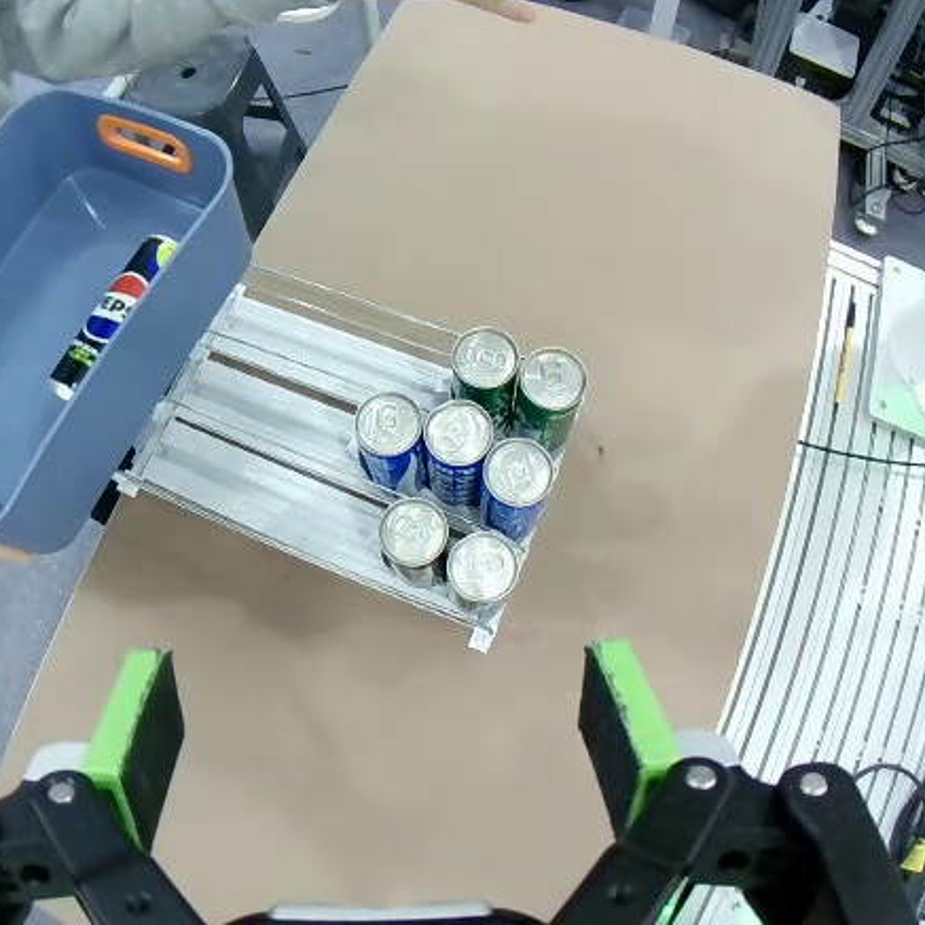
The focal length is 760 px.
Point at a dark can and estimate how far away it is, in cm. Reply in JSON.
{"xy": [517, 470], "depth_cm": 54.2}
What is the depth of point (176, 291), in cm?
46.3
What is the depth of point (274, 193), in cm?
192.4
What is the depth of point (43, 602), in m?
1.583
